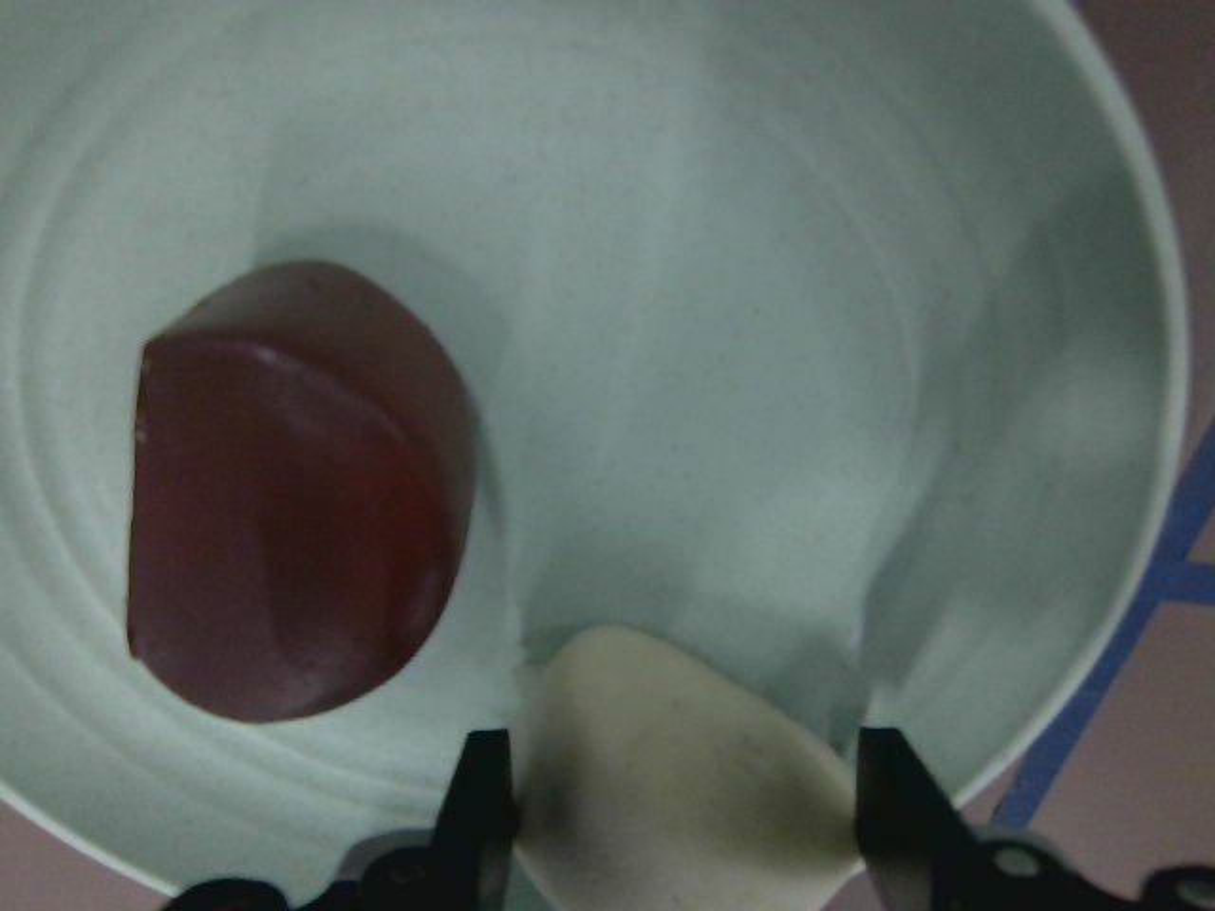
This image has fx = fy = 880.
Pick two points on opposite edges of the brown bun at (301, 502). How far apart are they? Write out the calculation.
Real size ≈ 6.5 cm
Edges: (291, 719), (313, 263)
Size in pixels = √((313 − 291)² + (719 − 263)²) = 457 px
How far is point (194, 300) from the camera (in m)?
0.133
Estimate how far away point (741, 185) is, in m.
0.128
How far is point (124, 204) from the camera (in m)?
0.125
